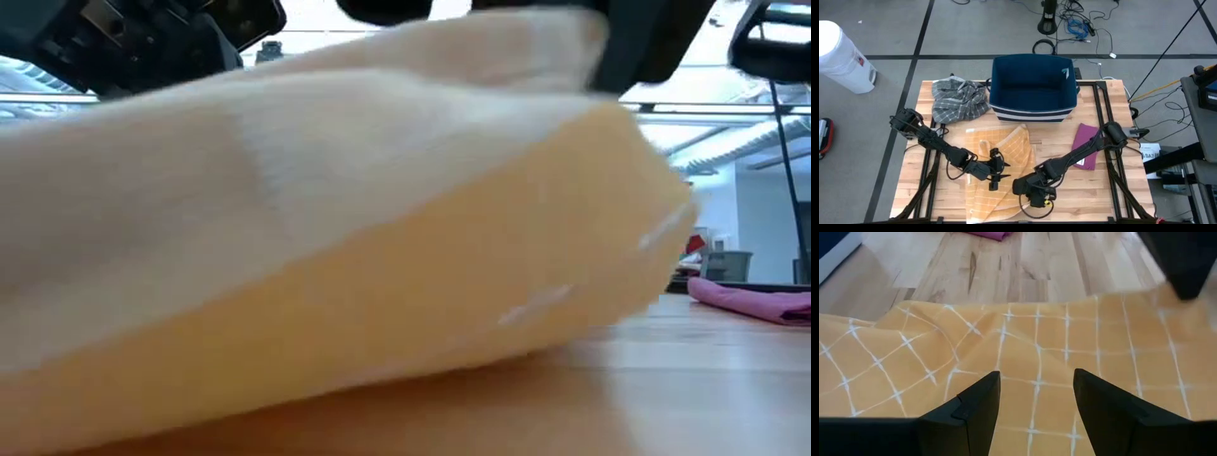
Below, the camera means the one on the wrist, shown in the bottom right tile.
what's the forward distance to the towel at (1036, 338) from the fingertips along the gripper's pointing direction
10.7 centimetres.

